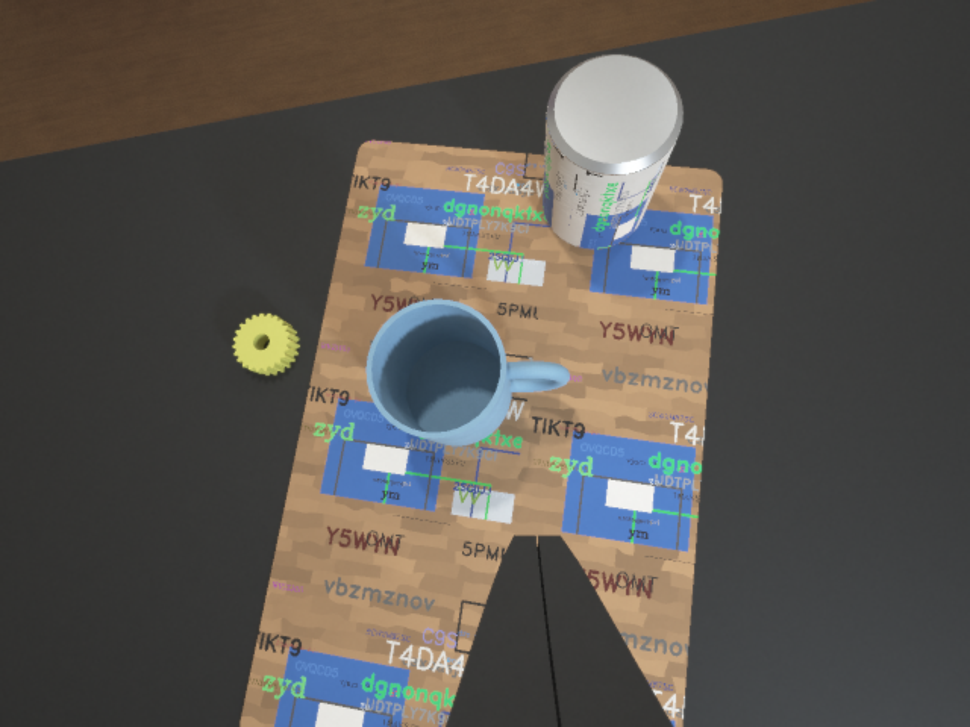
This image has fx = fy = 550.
Query: how to center the jaws on the can at (607, 147)? left or right, up or down, how much
No need to be exact. Spell it out.
Result: forty-six millimetres right; one hundred eight millimetres up
Query: how to center the jaws on pixel (647, 191)? left or right, up or down, how much
No need to be exact. Spell it out.
Result: seventy-eight millimetres right; eighty-three millimetres up
Query: how to center the jaws on pixel (437, 193)? left or right, up or down, how much
No need to be exact. Spell it out.
Result: fifty-eight millimetres left; seventy-six millimetres up
